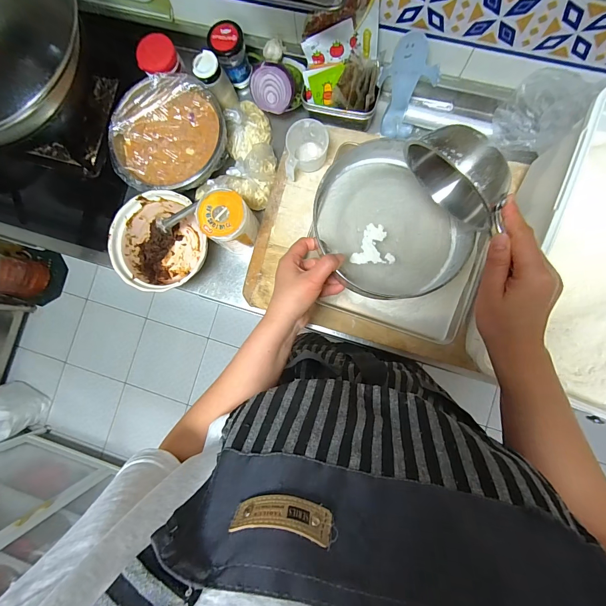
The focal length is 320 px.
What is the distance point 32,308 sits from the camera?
151.1cm

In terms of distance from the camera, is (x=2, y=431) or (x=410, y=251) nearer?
(x=410, y=251)

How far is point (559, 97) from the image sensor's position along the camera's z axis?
1.653 feet

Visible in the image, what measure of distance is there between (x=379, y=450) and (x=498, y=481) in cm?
7.6

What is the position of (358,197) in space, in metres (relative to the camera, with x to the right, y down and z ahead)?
(0.094, -0.178, 0.543)

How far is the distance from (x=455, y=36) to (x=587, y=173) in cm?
29.4

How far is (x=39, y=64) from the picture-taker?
629mm

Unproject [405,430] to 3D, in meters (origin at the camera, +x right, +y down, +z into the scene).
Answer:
(0.084, 0.104, 0.263)

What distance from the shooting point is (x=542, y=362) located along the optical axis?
30.1cm

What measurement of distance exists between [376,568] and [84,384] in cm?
169.4

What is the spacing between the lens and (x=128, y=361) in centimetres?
146.8

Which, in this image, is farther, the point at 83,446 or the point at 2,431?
the point at 83,446

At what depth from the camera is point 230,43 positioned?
1.851 feet

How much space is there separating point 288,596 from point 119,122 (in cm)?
72.4

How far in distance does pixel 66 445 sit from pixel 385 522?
5.818 feet

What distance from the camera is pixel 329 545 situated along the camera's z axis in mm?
172

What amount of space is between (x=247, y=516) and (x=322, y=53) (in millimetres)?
668

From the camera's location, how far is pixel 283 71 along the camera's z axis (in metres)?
0.55

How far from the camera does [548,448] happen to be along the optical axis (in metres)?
0.29

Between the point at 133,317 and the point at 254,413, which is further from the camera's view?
the point at 133,317

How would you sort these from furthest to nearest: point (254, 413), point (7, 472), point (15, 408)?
point (15, 408) > point (7, 472) > point (254, 413)

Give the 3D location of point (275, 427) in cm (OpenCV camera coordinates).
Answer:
(-2.0, 9.3, 23.9)

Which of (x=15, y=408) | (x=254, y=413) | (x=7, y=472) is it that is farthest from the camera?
(x=15, y=408)
